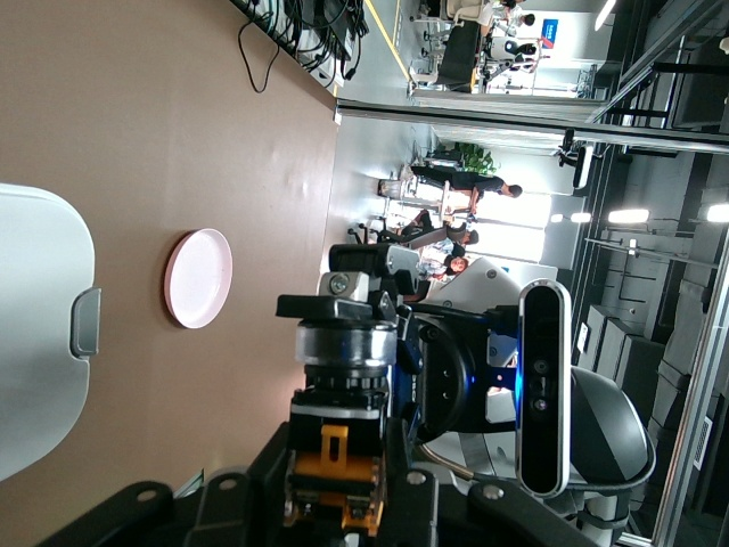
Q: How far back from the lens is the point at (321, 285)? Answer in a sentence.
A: In this image, the depth of the point at (321, 285) is roughly 191 mm.
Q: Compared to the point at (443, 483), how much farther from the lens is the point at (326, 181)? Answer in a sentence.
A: The difference in camera distance, the point at (326, 181) minus the point at (443, 483), is 1300 mm.
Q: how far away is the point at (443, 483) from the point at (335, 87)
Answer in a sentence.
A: The segment joining the point at (335, 87) and the point at (443, 483) has a length of 1410 mm.
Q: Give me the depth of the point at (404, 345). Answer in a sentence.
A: From the lens, the point at (404, 345) is about 257 mm away.
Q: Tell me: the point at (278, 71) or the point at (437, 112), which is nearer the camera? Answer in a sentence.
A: Of the point at (278, 71) and the point at (437, 112), the one in front from the camera's view is the point at (278, 71).
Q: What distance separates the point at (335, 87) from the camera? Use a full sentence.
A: The distance between the camera and the point at (335, 87) comes out to 1371 mm.
